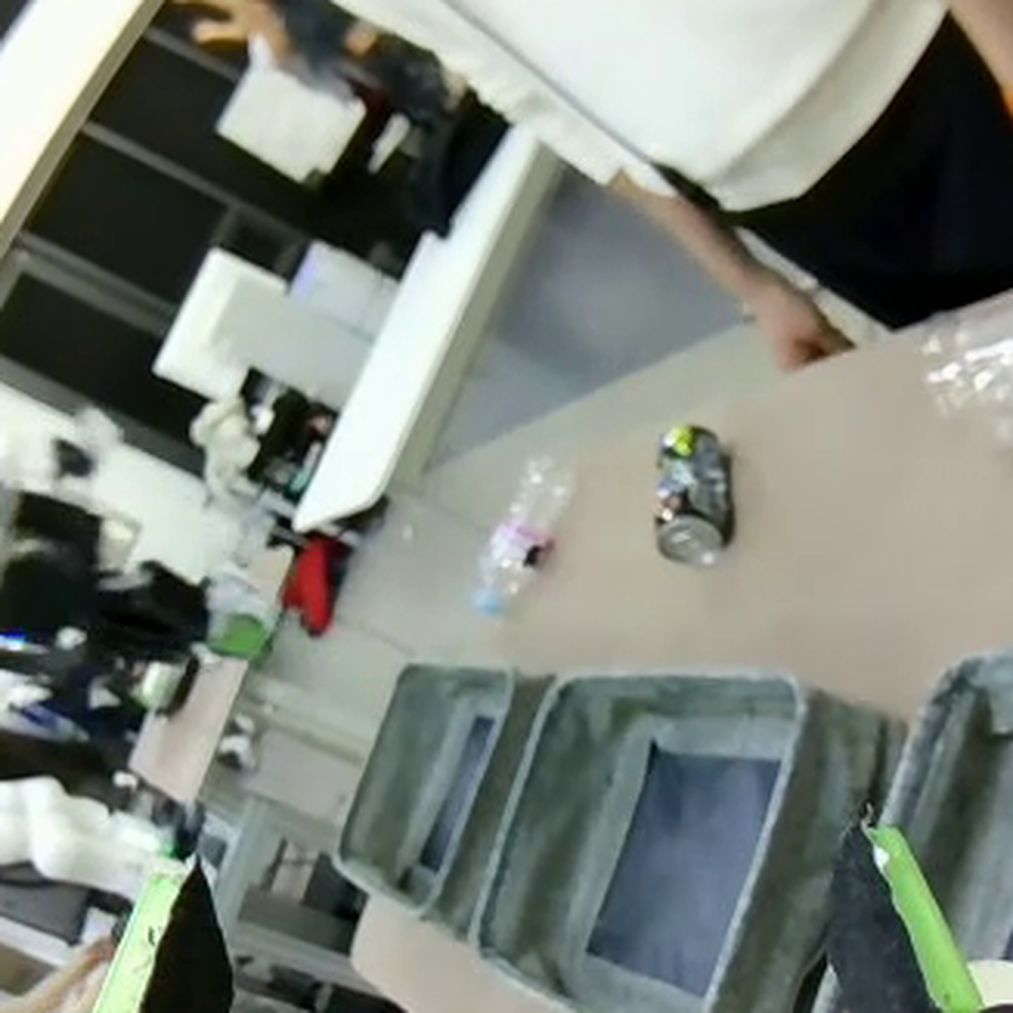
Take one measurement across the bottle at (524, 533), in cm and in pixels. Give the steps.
Physical size ~ 17.1 cm
Opposite edges: (486, 610), (560, 464)
Size in the image = sqrt((560 - 486)**2 + (610 - 464)**2) = 164 px
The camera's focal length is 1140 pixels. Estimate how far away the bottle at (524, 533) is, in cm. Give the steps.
Depth = focal length * physical size / size in the image = 1140 * 17.1 / 164 = 118.9 cm
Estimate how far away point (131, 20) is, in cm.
477.1
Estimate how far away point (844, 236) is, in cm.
85.5
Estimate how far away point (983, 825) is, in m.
0.506
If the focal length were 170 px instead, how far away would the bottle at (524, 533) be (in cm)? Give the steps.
Depth = focal length * physical size / size in the image = 170 * 17.1 / 164 = 17.7 cm
